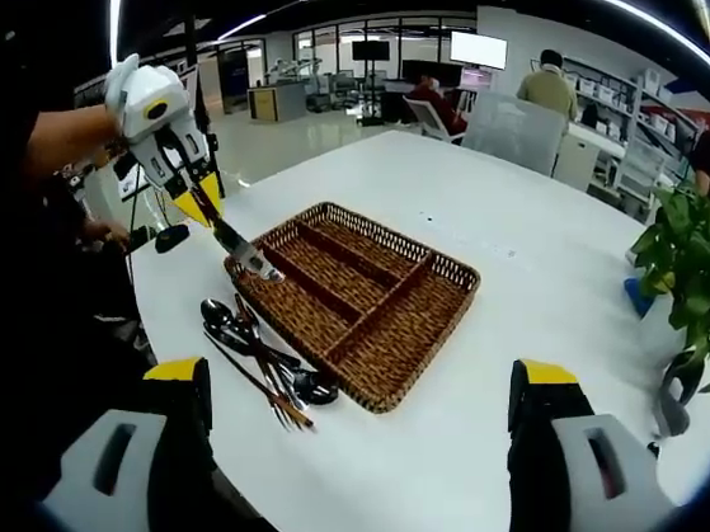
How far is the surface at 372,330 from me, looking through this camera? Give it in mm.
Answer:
371 millimeters
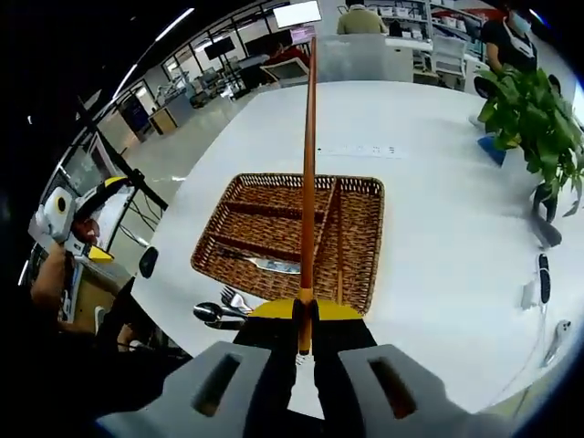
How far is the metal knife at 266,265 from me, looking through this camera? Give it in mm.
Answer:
352 millimeters
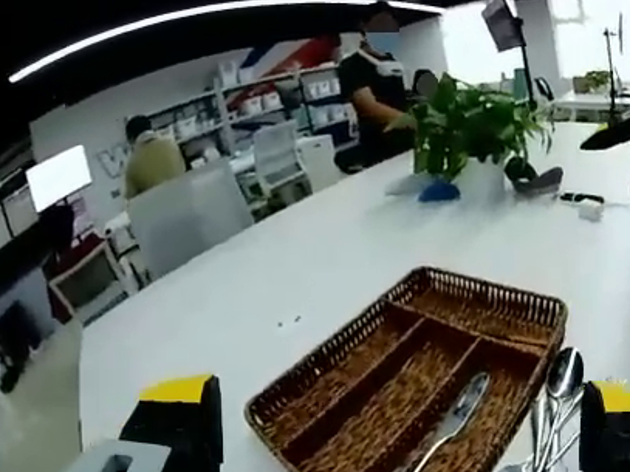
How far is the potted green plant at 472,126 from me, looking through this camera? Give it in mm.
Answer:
633 millimeters
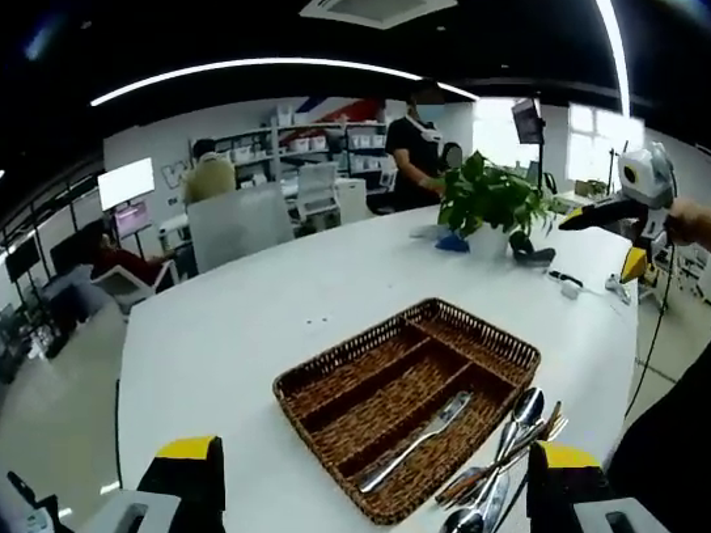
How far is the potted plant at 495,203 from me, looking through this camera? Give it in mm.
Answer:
681 millimeters
